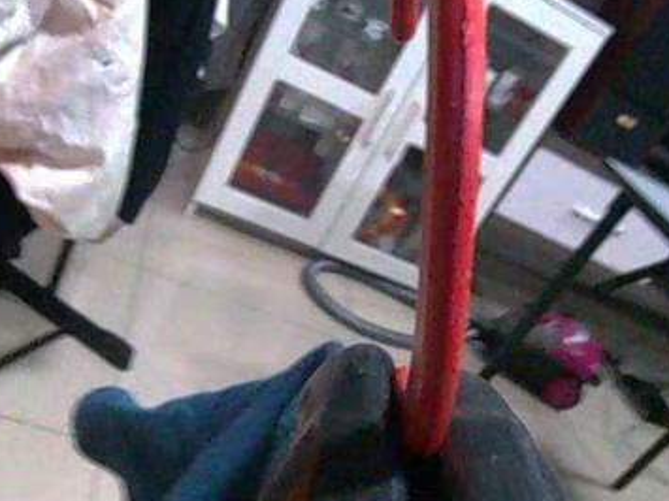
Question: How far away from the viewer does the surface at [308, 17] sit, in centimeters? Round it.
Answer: Roughly 163 cm

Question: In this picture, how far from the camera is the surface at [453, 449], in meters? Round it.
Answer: Roughly 0.07 m

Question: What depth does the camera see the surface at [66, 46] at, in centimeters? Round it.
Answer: Roughly 80 cm

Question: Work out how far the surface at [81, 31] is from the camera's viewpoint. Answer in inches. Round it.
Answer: Roughly 31 in

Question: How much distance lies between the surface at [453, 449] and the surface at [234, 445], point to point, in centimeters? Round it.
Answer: Roughly 6 cm

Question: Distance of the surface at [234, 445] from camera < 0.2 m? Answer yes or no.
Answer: Yes

